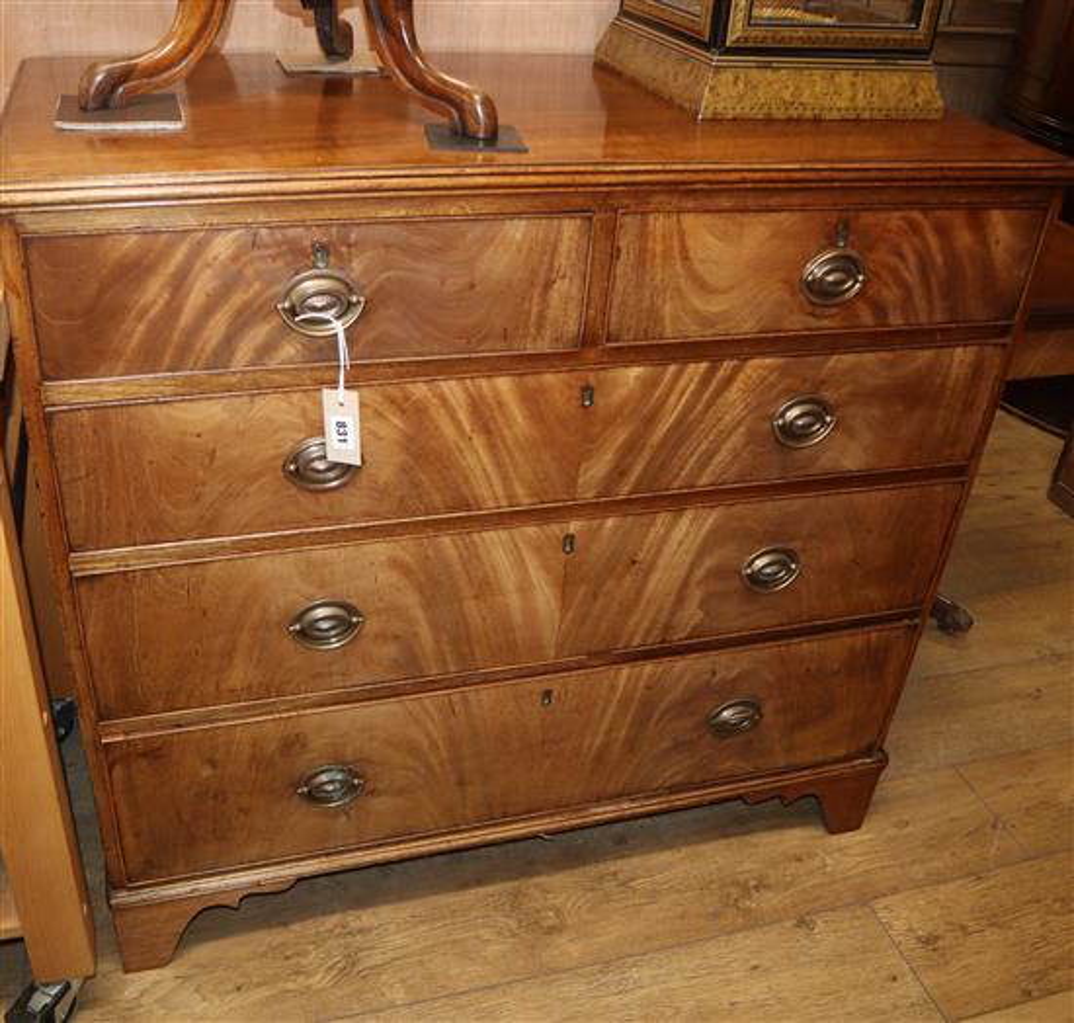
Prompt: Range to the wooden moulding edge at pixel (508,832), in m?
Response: 2.159

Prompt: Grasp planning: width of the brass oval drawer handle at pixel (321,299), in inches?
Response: 2.9

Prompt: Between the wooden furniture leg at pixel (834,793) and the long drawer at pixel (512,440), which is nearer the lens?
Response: long drawer

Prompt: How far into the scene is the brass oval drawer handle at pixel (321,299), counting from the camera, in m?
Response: 1.732

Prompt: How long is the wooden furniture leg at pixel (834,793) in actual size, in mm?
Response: 171

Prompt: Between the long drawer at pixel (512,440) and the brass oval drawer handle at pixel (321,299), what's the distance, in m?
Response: 0.265

